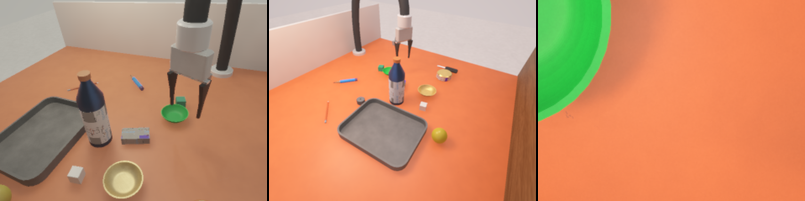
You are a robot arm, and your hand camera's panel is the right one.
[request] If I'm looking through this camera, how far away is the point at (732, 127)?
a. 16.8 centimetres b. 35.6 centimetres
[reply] a. 16.8 centimetres
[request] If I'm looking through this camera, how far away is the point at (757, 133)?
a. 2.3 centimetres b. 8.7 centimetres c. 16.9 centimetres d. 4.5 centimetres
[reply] c. 16.9 centimetres
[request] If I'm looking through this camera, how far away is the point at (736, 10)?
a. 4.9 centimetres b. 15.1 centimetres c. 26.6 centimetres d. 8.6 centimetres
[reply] b. 15.1 centimetres
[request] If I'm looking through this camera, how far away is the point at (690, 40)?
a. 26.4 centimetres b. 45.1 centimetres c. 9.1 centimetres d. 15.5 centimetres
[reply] d. 15.5 centimetres
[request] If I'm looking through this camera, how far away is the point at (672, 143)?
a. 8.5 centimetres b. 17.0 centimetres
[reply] b. 17.0 centimetres
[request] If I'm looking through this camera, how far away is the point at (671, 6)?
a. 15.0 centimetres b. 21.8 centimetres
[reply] a. 15.0 centimetres
